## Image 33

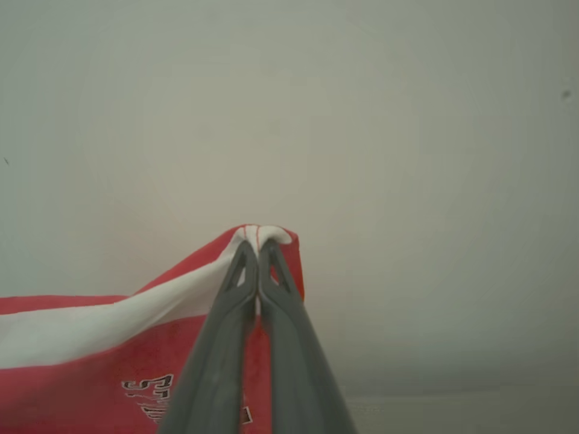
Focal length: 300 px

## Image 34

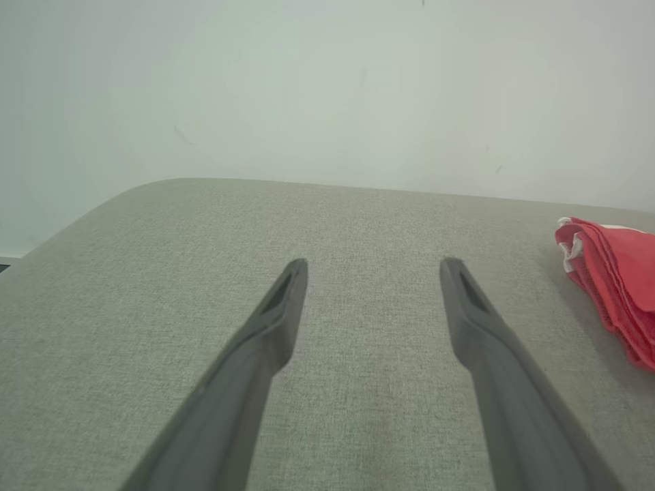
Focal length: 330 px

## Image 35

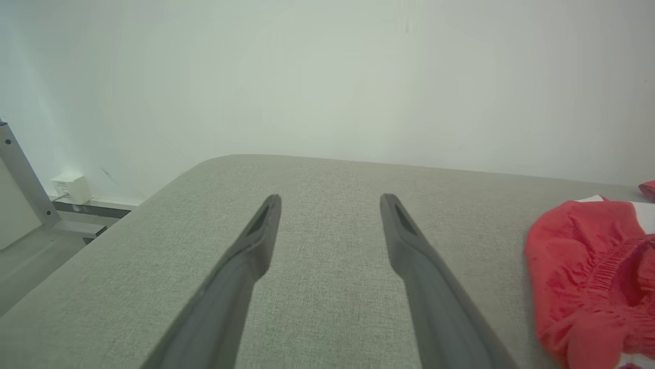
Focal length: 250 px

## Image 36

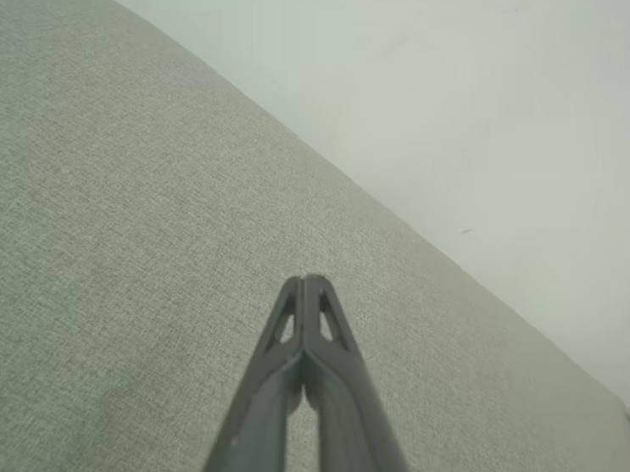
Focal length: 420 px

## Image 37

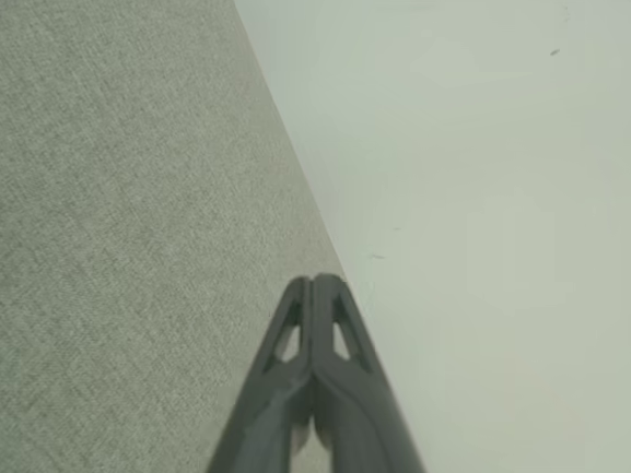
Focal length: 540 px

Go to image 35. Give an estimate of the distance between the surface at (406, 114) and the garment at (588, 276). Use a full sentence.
The surface at (406, 114) and the garment at (588, 276) are 47.4 centimetres apart.

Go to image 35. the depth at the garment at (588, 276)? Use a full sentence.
The garment at (588, 276) appears at a camera distance of 22.1 centimetres.

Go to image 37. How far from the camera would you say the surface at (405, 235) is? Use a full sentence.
Looking through the camera, the surface at (405, 235) is about 66.7 centimetres away.

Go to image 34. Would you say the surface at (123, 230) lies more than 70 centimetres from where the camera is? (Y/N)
N

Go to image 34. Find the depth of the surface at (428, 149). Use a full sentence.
The surface at (428, 149) appears at a camera distance of 60.1 centimetres.

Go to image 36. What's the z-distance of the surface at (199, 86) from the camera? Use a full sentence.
From where the picture was taken, the surface at (199, 86) is about 38.8 centimetres away.

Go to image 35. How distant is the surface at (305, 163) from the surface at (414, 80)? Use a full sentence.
The real-world distance between the surface at (414, 80) and the surface at (305, 163) is approximately 32.8 centimetres.

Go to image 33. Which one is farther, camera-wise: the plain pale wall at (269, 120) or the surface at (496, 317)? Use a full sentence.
Of the plain pale wall at (269, 120) and the surface at (496, 317), the more remote from the camera is the surface at (496, 317).

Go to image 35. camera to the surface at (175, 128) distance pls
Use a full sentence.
The picture puts the surface at (175, 128) at a depth of 67.9 centimetres.

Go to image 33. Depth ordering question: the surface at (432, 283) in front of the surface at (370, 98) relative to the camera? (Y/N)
N

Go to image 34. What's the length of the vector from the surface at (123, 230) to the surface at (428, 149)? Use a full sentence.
The direct distance between the surface at (123, 230) and the surface at (428, 149) works out to 49.0 centimetres.

